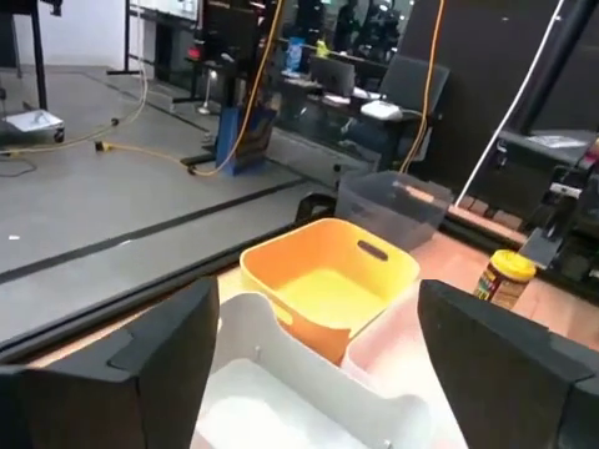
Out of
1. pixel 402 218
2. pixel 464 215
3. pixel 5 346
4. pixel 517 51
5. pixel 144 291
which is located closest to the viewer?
pixel 5 346

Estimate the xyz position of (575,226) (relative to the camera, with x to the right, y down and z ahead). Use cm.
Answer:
(44.8, 0.3, 68.2)

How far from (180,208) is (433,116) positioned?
185.9 cm

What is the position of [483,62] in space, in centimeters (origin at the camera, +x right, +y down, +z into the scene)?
(126.7, -111.8, 287.4)

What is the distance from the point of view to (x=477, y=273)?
0.689 metres

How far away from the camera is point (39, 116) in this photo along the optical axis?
297.9 centimetres

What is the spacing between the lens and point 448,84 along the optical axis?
303.6 cm

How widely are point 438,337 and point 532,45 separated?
3.196 meters

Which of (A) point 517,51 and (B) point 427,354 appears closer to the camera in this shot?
(B) point 427,354

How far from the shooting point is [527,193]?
111.0 cm

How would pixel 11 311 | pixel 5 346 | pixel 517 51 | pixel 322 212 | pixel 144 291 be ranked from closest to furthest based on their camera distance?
pixel 5 346, pixel 144 291, pixel 322 212, pixel 11 311, pixel 517 51

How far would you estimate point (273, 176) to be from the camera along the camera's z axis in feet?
10.620

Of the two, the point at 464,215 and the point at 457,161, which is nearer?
the point at 464,215

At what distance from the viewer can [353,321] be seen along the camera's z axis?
20.00 inches

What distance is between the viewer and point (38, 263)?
1.740 m

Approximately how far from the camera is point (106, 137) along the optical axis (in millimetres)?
3252

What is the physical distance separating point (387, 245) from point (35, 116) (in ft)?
11.005

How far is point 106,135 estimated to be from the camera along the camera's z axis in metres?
3.284

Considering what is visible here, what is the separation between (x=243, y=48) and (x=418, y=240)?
6.962 feet

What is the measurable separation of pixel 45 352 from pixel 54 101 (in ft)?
13.656

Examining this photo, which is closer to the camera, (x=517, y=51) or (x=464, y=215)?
(x=464, y=215)

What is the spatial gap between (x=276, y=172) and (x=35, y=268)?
6.466 ft

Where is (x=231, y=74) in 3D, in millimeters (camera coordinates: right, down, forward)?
(-435, -955, 2547)
